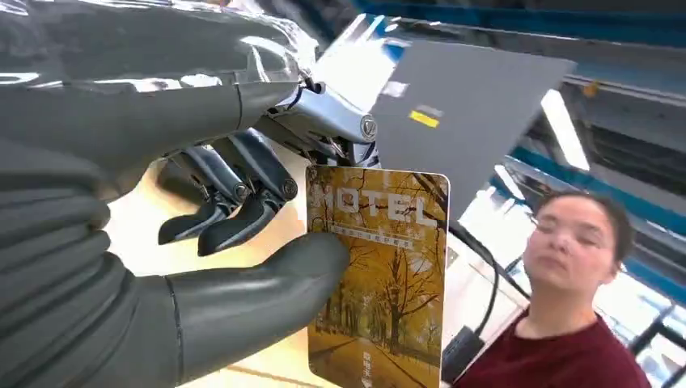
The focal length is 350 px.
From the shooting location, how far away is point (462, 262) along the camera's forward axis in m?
0.394

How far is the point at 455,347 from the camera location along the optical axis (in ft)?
1.307

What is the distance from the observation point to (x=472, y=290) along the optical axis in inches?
16.13

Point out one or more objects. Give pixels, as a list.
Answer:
- hotel card (380, 276)

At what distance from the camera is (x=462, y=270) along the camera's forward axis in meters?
0.396
